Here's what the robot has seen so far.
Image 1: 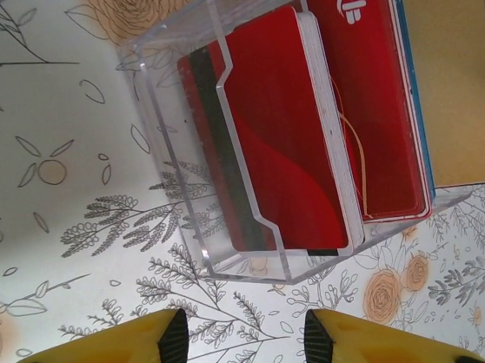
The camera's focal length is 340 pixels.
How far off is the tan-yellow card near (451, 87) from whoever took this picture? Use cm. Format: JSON {"result_cm": 12.4}
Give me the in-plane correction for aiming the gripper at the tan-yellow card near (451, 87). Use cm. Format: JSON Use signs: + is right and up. {"right_cm": 7.6, "up_cm": 5.5}
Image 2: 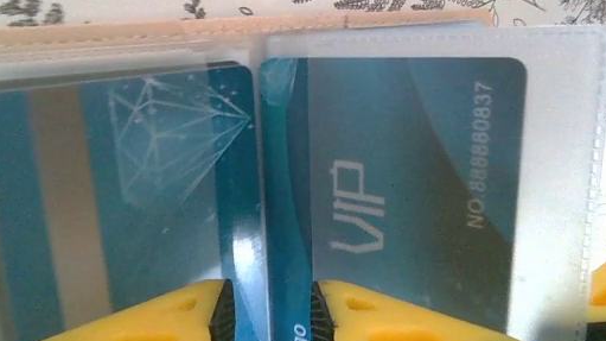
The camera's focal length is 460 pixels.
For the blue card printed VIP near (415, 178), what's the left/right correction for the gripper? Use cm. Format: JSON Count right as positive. {"right_cm": 2.6}
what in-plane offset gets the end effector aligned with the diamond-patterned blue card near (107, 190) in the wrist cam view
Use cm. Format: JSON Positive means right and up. {"right_cm": -3.1, "up_cm": 2.4}
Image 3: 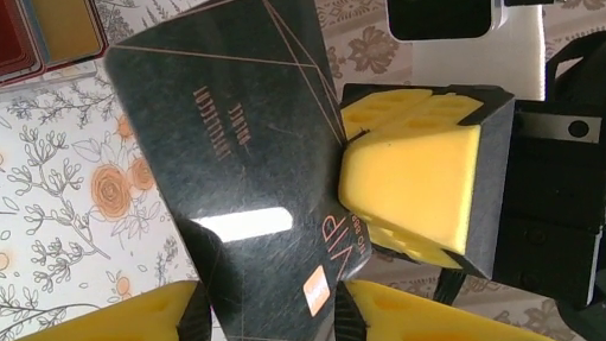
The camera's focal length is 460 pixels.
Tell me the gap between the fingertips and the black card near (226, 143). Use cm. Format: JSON {"result_cm": 3.4}
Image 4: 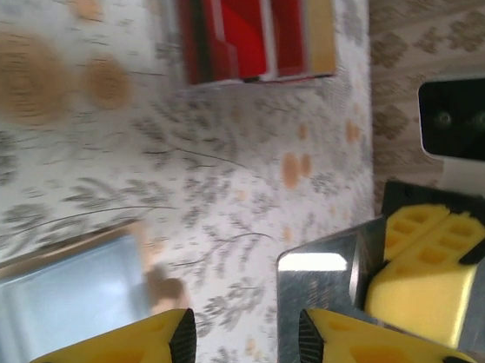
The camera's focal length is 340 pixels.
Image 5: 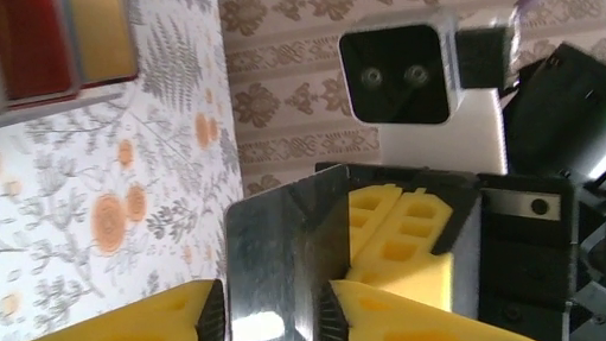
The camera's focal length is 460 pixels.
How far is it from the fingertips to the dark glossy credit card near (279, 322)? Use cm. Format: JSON {"result_cm": 1.5}
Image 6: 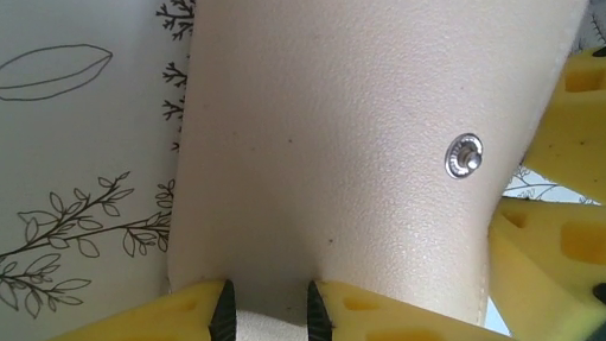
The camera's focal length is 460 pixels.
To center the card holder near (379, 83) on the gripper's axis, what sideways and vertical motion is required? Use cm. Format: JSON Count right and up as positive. {"right_cm": 1.9, "up_cm": 4.3}
